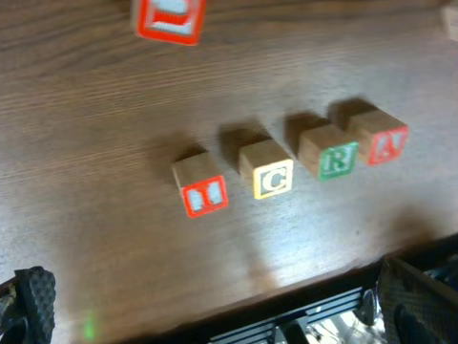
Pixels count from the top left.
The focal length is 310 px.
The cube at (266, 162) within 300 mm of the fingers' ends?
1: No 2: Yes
2
